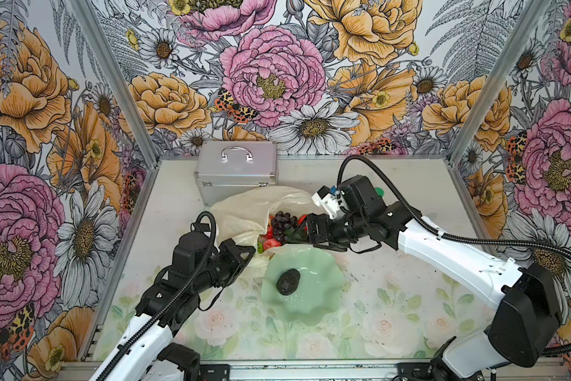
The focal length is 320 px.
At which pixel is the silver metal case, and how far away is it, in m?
(223, 168), 1.009 m
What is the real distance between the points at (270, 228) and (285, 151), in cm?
41.7
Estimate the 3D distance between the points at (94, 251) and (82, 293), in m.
0.117
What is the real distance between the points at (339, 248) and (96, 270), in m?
0.709
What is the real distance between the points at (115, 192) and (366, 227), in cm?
83.2
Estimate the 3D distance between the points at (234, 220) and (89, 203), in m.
0.434
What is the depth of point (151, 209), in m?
1.093
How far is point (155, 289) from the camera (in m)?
0.562
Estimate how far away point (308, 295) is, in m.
0.885
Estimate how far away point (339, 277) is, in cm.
87.2
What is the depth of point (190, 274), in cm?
58.1
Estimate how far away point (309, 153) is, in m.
1.286
